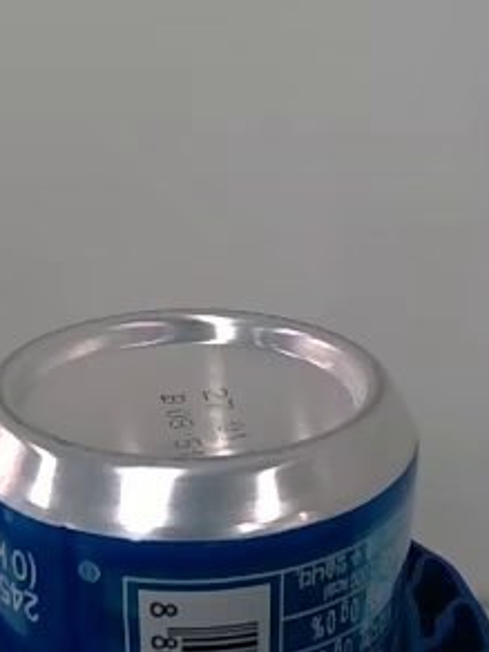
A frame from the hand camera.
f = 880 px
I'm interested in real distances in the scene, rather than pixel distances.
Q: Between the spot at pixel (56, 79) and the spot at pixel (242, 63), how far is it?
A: 2.6in.
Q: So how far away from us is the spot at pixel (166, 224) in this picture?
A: 11.8in.
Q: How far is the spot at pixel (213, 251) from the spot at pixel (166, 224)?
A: 0.7in.
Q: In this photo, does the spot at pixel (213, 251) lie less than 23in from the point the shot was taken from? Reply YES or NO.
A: YES.
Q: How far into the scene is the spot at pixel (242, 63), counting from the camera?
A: 10.6in.
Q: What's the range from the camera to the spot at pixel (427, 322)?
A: 11.3in.
